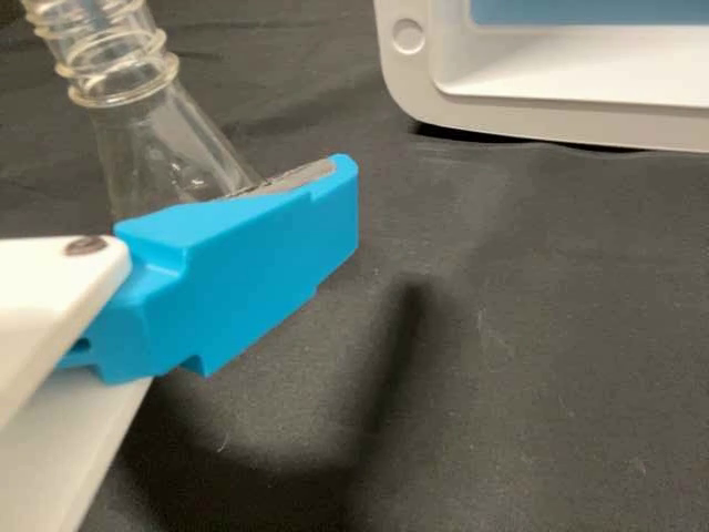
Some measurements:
Distance of pixel (468, 413) from the lens?
A: 17.8 cm
B: 28.1 cm
A: 17.8 cm

which of pixel (322, 296) and pixel (296, 140) does the camera see from farther away
A: pixel (322, 296)
B: pixel (296, 140)
B: pixel (296, 140)

Tell me which of pixel (401, 480) and pixel (384, 297) sits nearer to the lens.
A: pixel (401, 480)
B: pixel (384, 297)
A: pixel (401, 480)

